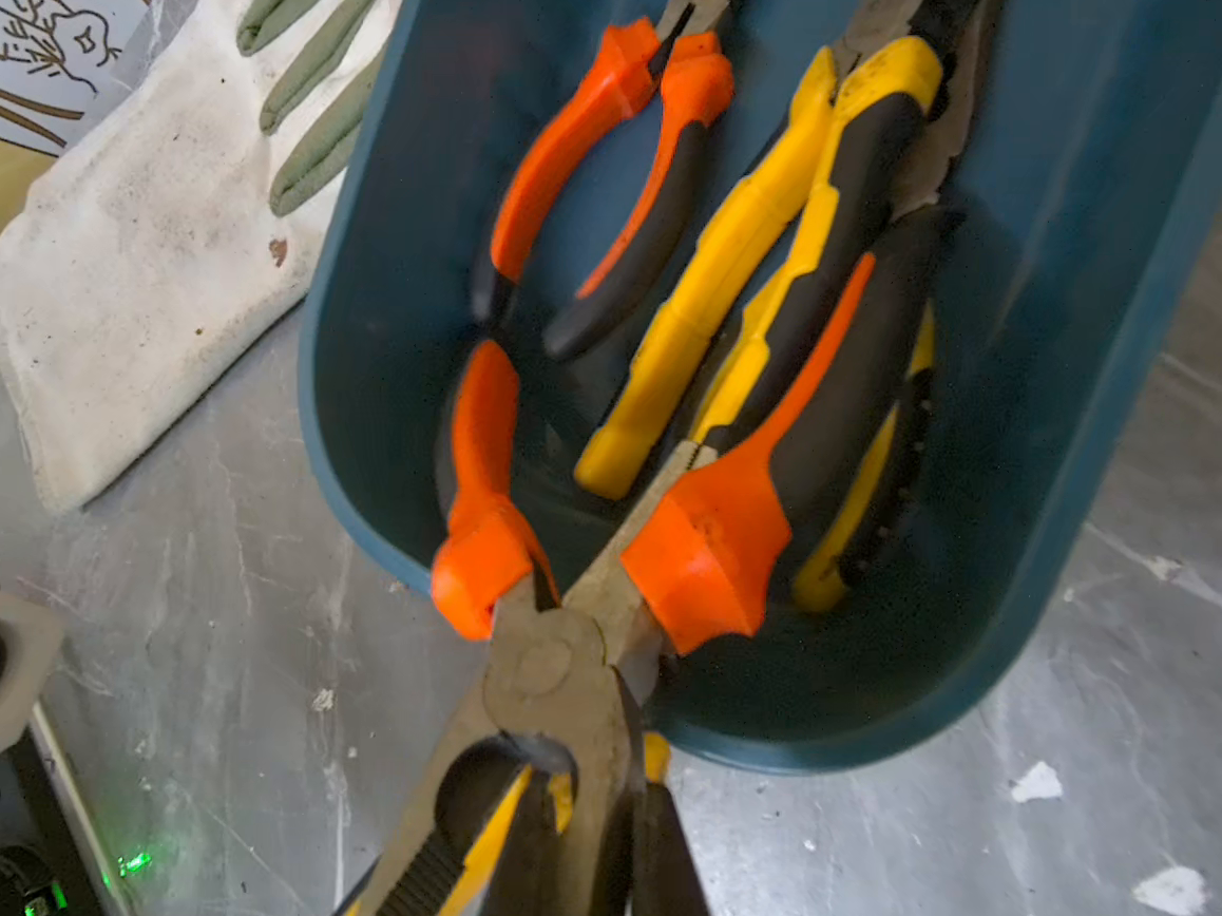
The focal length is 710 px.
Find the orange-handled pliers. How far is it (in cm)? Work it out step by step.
Location: (666, 57)
Edges: (603, 35), (730, 99)
Size in the image = √((730 - 603)² + (99 - 35)²) = 142 px
Actual size ≈ 4.1 cm
Distance from the camera = focal length × actual size / size in the image = 710 × 4.1 / 142 = 20.5 cm
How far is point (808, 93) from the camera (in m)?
0.178
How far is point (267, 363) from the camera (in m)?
0.262
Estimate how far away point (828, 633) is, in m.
0.164
